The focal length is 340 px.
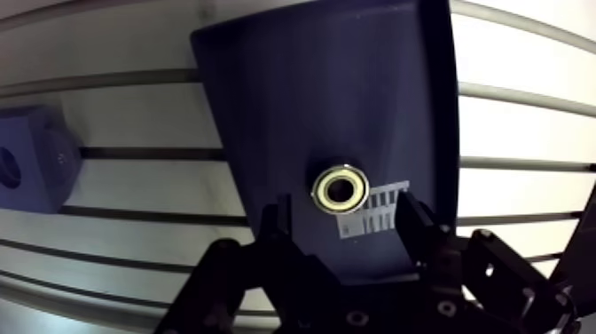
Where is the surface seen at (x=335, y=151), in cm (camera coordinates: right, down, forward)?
(3.0, -1.1, 19.9)

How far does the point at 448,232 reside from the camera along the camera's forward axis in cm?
13.0

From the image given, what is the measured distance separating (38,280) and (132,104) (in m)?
0.248

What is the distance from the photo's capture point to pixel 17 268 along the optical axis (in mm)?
268

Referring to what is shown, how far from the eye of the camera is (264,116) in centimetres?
18.9

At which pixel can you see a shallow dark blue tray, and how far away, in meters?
(337, 88), 0.182 meters

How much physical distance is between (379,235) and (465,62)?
12.9cm

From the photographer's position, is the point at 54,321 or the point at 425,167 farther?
the point at 54,321

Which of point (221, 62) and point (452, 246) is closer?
point (452, 246)

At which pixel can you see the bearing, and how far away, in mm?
(341, 188), 204 mm

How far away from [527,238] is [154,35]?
328 millimetres

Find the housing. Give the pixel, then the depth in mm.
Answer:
[32, 160], 181 mm

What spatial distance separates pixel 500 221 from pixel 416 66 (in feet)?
0.516

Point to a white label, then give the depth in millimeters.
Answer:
[377,209], 218 millimeters

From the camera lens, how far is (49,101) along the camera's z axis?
189 mm

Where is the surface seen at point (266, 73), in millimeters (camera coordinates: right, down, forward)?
(-10, -52, 178)

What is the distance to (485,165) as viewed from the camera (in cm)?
21.4

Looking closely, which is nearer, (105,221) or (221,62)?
(221,62)

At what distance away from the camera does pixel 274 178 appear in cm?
20.6

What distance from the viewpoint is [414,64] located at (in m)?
0.174

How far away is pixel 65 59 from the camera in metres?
0.176
